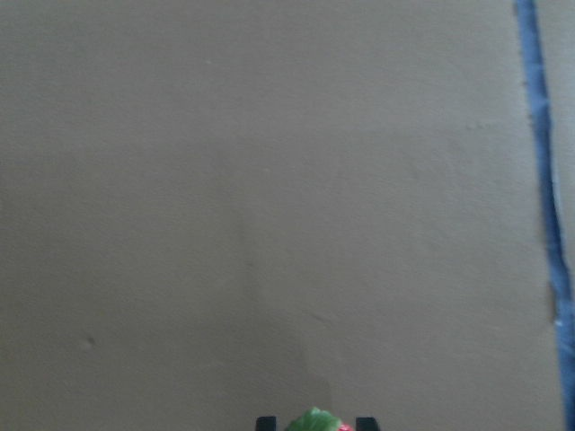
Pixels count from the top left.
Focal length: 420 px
**Say the depth of pixel [526, 91]. In m, please. Return JSON.**
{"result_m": 0.201}

**Let me know the depth of pixel [107, 150]. In m, please. Return JSON.**
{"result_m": 0.187}

**From this vantage point, how far off is pixel [249, 134] (m)? Return JSON.**
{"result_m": 0.191}

**Distance, pixel [304, 163] to pixel [107, 150] (m)? Return JSON.**
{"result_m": 0.088}

**What depth does the camera see pixel [252, 372] at (m)? Return JSON.**
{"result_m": 0.183}

**How far do you reckon pixel [400, 218] is from pixel [316, 383] (m)? Return JSON.**
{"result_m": 0.083}

**Let me know whether pixel [304, 163] is farther from the camera than 0.4 meters. Return JSON.**
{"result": false}

**How far is pixel [400, 218] from me, looking through this camera (m)? Return JSON.**
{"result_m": 0.193}

